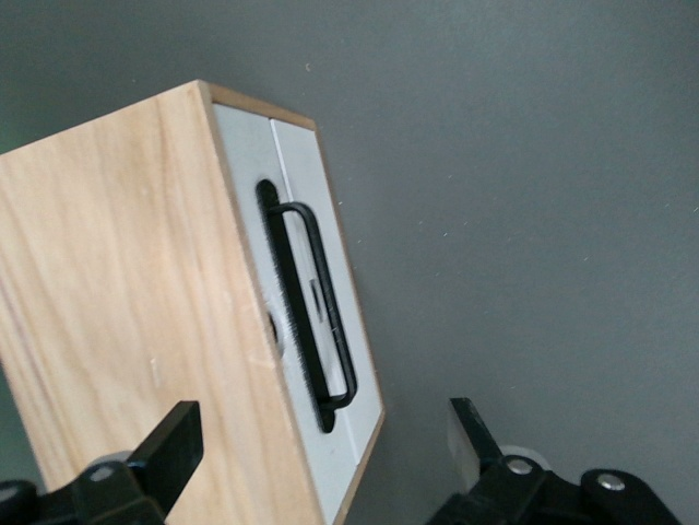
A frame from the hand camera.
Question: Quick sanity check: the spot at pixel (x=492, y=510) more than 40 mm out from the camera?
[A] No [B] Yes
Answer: [B] Yes

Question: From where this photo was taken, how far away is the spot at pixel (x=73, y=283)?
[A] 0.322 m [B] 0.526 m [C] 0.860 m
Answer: [A] 0.322 m

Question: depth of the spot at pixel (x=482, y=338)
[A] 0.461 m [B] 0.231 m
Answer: [A] 0.461 m

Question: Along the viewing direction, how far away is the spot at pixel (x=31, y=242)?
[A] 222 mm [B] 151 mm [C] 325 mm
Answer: [C] 325 mm

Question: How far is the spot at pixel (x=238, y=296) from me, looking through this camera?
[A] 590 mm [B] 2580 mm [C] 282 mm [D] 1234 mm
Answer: [C] 282 mm

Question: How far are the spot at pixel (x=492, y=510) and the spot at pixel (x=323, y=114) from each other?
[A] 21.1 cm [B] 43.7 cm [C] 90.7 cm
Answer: [B] 43.7 cm

